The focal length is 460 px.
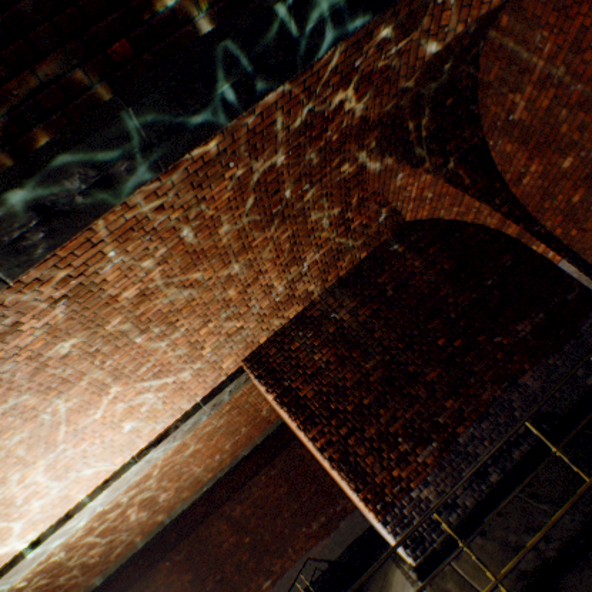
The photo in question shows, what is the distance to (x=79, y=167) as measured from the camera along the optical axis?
2777mm

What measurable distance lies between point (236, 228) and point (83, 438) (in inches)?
137

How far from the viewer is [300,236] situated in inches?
248

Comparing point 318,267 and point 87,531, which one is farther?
point 87,531

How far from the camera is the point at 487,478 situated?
6139 mm

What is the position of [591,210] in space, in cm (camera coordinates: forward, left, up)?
(645, -409, 116)

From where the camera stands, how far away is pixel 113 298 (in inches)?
177

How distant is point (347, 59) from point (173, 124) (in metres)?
1.95

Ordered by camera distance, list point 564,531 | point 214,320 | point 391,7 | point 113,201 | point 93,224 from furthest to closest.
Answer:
1. point 214,320
2. point 564,531
3. point 391,7
4. point 93,224
5. point 113,201

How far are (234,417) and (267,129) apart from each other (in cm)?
745

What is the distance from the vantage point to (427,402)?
6639 mm

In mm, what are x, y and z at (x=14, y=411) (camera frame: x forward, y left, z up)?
(4701, 2956, -1224)

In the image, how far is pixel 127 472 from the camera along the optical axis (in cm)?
673

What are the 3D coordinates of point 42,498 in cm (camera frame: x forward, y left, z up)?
(606, 349, -279)

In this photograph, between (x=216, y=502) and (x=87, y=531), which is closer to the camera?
(x=87, y=531)

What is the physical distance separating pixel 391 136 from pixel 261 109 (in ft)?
9.26

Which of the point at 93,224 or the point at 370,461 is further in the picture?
the point at 370,461

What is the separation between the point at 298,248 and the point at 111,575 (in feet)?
32.3

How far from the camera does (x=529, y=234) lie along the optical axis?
24.0 feet

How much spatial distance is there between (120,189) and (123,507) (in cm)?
843

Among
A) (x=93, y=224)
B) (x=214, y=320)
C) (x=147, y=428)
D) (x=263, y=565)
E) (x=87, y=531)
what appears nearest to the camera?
(x=93, y=224)

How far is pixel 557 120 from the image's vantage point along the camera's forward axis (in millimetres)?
6022

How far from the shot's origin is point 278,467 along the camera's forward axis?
15872 millimetres
